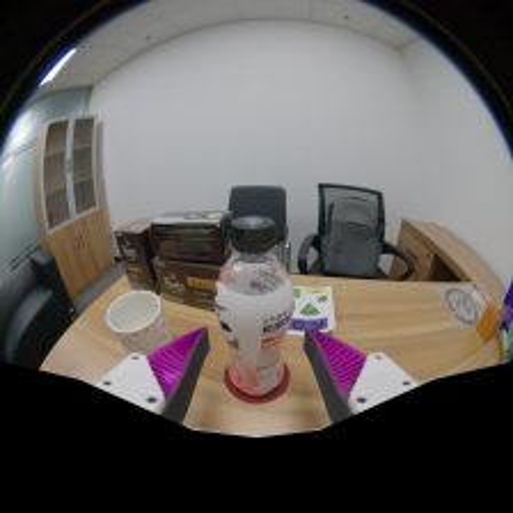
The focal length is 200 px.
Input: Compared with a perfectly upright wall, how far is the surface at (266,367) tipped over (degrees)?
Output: 1°
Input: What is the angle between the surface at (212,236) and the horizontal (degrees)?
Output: 90°
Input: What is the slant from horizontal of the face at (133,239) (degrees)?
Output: 87°
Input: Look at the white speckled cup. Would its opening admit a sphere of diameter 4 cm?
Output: yes
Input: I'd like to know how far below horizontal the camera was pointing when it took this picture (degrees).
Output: 27°
